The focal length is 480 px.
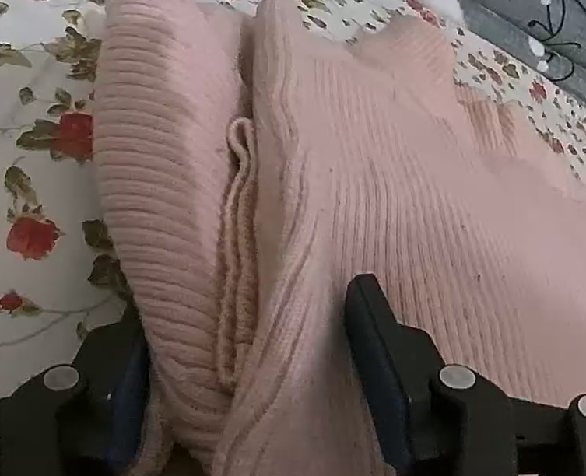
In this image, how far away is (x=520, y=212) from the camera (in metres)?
0.20

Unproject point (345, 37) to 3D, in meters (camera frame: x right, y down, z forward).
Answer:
(0.032, -0.116, 0.261)

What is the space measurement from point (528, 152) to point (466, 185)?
0.11 m

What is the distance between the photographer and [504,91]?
351 mm

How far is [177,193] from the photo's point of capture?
0.340ft

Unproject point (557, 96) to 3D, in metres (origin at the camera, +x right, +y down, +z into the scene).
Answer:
(0.264, -0.129, 0.406)

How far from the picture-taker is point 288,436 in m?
0.09

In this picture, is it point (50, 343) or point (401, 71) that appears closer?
point (50, 343)

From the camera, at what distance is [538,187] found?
9.49 inches

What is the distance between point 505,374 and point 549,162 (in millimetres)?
200

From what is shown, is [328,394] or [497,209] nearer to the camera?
[328,394]

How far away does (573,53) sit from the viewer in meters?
0.41

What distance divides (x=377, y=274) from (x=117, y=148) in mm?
76

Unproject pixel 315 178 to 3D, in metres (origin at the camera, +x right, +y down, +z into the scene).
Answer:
(0.006, -0.015, 0.123)

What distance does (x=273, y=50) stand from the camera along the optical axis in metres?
0.15

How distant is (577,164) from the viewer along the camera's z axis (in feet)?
1.14

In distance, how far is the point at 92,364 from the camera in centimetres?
8.3

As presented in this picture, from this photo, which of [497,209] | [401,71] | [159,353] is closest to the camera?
[159,353]

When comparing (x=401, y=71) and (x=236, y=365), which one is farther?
(x=401, y=71)

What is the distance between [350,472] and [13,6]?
183mm

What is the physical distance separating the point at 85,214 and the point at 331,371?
2.91 inches

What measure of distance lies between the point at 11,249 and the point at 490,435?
10.9 cm

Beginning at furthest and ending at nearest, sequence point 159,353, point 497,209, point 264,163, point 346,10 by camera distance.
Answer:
point 346,10 > point 497,209 > point 264,163 > point 159,353
